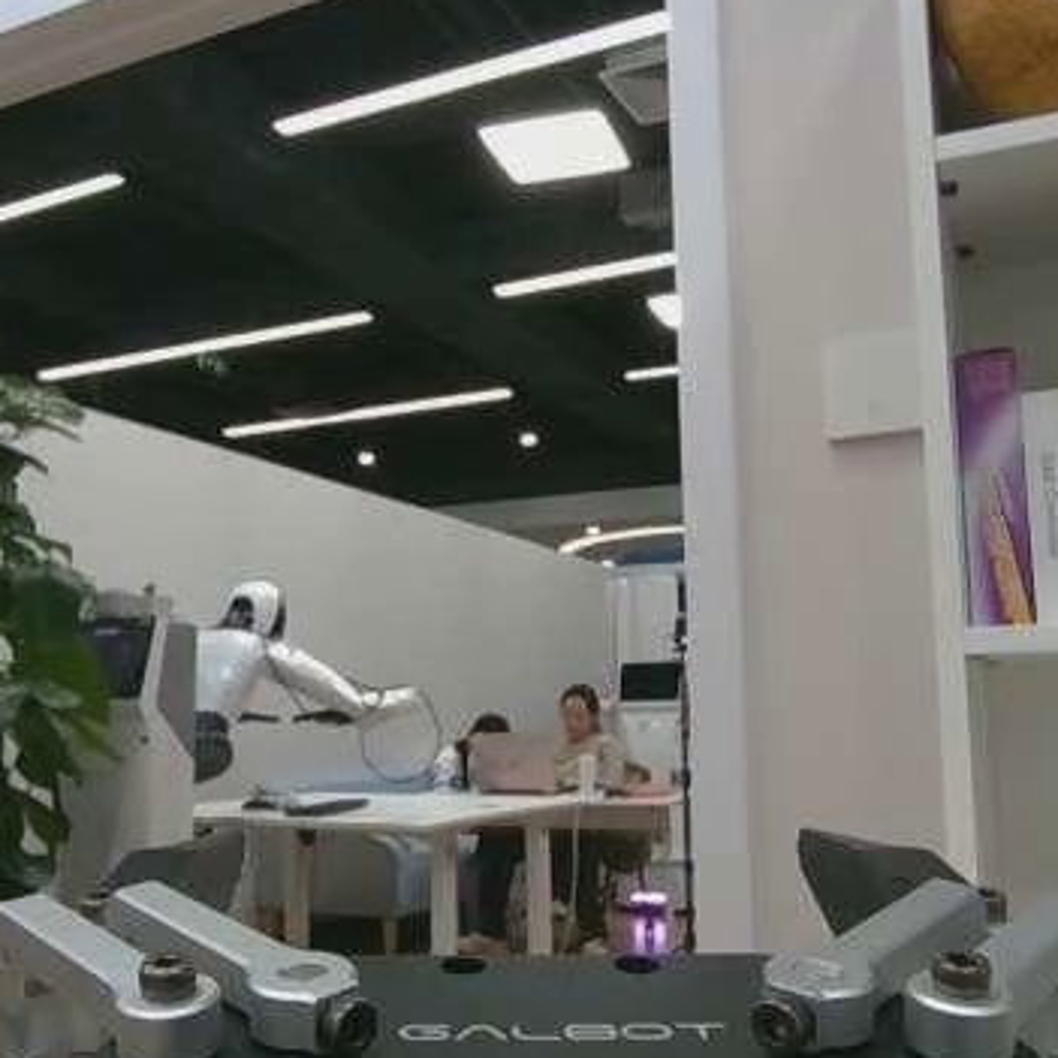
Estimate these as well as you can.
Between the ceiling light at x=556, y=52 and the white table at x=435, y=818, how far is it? 296.8 centimeters.
